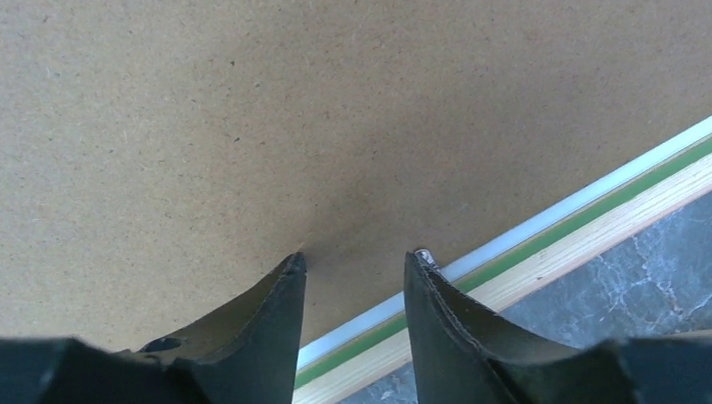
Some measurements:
estimated 3D distance, the spot at 272,252 to the spot at 37,180: 78 mm.
the spot at 56,58 / the spot at 549,271 distance: 183 mm.
distance between the spot at 560,255 and the spot at 257,270: 117 mm.
